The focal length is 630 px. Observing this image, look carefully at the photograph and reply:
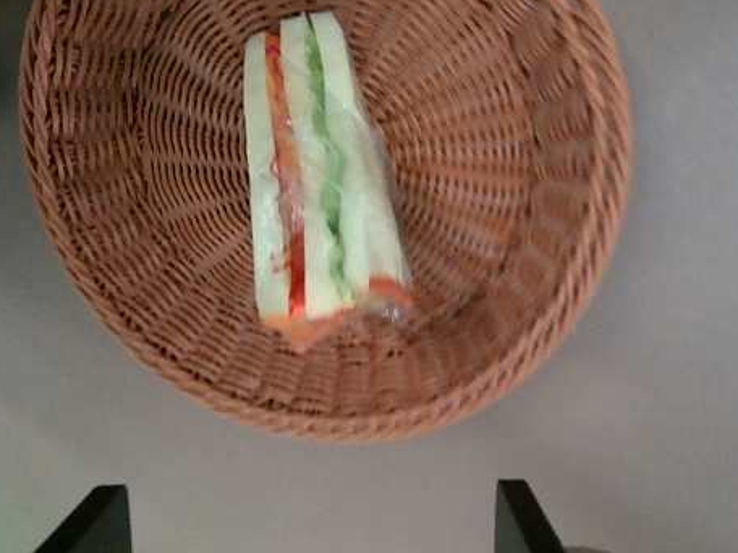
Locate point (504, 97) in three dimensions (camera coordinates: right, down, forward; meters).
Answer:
(0.066, -0.088, 0.305)

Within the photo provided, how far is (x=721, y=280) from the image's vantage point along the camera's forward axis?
324 millimetres

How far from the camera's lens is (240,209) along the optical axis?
0.351 meters

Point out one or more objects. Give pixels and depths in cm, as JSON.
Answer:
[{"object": "sandwich", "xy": [316, 189], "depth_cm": 25.0}, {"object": "basket", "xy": [526, 123], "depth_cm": 30.9}]

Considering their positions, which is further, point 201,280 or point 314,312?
point 201,280

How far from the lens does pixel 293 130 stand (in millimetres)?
264

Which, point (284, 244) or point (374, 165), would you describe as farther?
point (374, 165)

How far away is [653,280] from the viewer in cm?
33.1

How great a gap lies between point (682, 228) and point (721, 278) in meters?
0.036

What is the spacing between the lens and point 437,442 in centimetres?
39.6

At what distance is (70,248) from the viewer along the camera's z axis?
33.7cm

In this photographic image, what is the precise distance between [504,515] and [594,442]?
0.850ft

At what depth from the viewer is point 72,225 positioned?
13.35 inches

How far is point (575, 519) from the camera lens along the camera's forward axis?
394 millimetres

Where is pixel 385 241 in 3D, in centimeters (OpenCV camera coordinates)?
(0.7, -1.4, 25.3)

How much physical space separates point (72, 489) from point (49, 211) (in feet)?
0.820

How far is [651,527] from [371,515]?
181 millimetres

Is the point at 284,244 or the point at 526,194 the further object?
the point at 526,194
